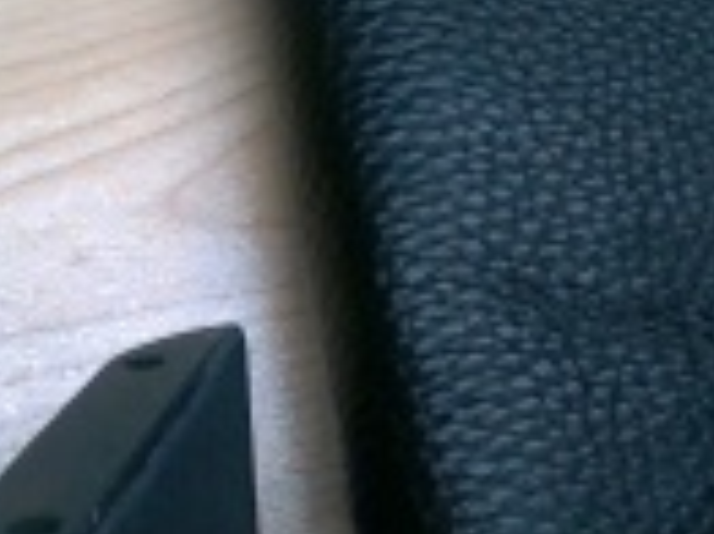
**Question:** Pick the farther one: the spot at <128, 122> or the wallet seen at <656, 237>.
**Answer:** My answer is the spot at <128, 122>.

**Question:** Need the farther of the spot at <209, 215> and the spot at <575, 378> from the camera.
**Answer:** The spot at <209, 215> is the more distant one.

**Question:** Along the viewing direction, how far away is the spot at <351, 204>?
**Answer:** About 0.108 m from the camera.

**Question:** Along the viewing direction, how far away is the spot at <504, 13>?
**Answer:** It's 0.124 m away.

